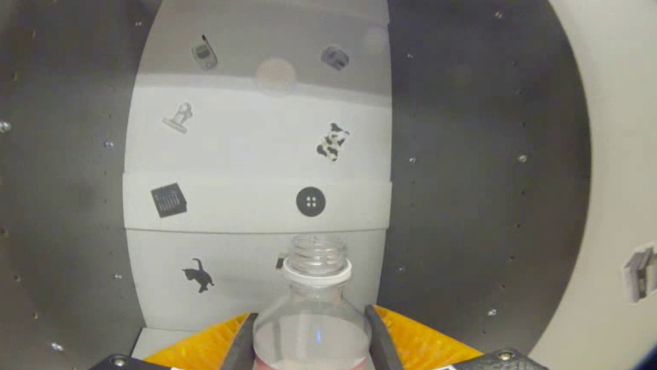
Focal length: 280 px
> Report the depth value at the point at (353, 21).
373 mm
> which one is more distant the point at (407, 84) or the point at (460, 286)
The point at (407, 84)
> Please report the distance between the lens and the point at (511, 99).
203 mm
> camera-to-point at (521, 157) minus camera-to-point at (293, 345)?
100 mm
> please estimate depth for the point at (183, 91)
298 mm
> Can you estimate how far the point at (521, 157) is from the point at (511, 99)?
62 mm
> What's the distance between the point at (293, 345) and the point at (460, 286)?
233 mm
